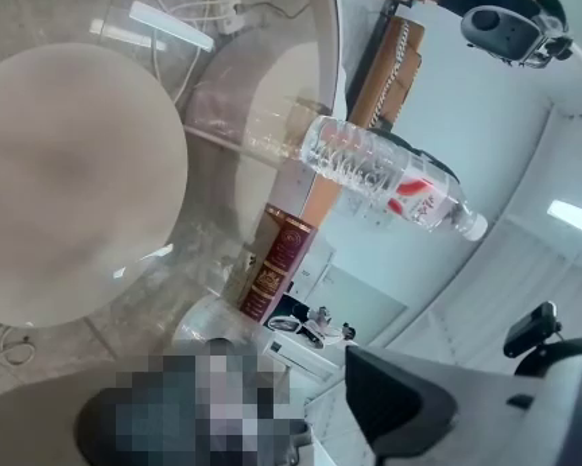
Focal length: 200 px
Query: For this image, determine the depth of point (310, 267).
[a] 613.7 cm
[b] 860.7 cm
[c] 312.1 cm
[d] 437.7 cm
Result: [c]
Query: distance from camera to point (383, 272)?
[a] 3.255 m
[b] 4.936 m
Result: [a]
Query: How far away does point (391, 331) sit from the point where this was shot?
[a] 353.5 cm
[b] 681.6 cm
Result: [a]
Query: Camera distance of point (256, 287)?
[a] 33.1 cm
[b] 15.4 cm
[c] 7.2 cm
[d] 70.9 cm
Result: [a]
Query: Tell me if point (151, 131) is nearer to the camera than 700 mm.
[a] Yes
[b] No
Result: [a]
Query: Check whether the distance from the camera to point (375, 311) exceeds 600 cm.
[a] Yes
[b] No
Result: [b]
